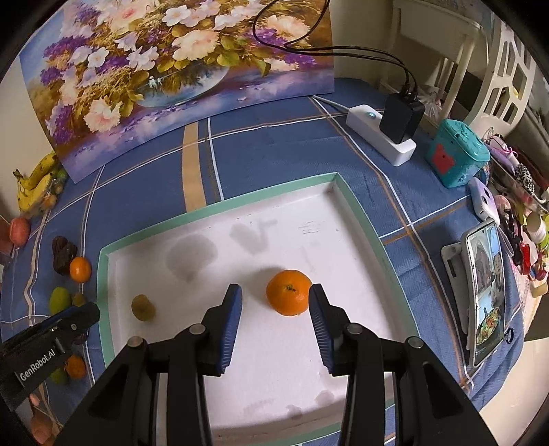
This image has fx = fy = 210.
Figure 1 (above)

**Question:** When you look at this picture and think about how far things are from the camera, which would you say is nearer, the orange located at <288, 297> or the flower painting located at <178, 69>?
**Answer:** orange

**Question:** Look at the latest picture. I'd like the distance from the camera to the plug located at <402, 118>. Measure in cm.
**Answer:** 19.8

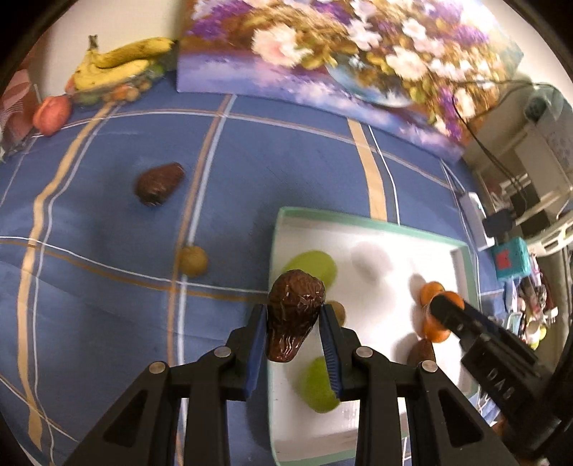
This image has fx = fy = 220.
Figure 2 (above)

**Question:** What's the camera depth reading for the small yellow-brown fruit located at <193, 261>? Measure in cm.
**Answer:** 16.4

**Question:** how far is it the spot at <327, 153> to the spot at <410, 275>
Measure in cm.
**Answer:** 18.7

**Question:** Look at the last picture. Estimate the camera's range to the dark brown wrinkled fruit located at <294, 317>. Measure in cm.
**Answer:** 11.3

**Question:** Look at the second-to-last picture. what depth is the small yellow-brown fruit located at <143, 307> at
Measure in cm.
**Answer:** 16.8

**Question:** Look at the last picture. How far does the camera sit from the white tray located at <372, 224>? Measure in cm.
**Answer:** 21.7

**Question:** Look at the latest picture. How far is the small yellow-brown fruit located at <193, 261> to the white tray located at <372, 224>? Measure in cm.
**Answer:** 17.6

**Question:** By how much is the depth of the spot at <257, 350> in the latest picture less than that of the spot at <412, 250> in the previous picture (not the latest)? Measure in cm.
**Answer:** 11.1

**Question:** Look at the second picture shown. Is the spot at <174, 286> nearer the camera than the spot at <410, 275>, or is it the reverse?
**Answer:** spot at <174, 286>

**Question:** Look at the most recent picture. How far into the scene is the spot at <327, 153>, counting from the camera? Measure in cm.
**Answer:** 26.4

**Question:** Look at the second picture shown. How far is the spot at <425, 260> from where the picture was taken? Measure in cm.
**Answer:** 25.3

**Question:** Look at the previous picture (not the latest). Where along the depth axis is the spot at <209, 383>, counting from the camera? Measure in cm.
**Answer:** 15.2

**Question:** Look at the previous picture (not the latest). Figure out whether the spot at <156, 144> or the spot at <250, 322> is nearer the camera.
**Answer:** spot at <250, 322>

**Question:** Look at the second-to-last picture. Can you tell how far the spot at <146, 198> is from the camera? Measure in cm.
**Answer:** 24.5

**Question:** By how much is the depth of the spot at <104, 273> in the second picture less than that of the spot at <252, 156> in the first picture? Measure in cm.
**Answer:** 10.9

